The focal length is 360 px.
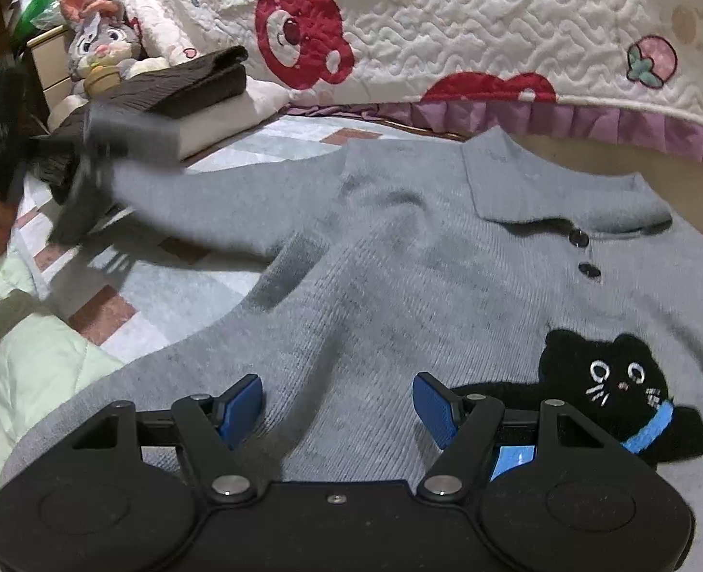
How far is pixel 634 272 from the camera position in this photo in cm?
23.9

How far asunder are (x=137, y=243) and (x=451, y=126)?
1.418 feet

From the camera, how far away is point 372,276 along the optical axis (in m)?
0.213

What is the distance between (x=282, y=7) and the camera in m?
0.471

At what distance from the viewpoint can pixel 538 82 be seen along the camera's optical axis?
1.136 feet

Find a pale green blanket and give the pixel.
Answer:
(29, 351)

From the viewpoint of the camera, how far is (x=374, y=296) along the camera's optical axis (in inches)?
8.17

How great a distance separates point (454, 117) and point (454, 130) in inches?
0.77

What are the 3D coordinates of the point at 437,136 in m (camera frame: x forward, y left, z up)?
(0.472, -0.123, 0.213)

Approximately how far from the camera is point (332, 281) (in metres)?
0.196

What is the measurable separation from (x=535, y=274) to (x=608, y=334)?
0.227 feet

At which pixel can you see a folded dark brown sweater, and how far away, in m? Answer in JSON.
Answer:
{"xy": [188, 86], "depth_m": 0.400}

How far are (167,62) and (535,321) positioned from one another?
0.893m

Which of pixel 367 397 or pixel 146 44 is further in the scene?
pixel 146 44

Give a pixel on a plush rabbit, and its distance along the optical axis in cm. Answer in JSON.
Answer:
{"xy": [99, 47], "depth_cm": 55.2}

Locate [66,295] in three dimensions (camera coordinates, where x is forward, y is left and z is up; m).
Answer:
(0.283, 0.291, -0.006)

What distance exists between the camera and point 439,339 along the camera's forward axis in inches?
7.97

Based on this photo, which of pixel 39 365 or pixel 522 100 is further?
pixel 522 100

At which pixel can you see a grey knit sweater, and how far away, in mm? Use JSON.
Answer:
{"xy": [415, 264], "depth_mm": 236}

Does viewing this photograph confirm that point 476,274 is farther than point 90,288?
No

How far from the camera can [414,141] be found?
15.32 inches
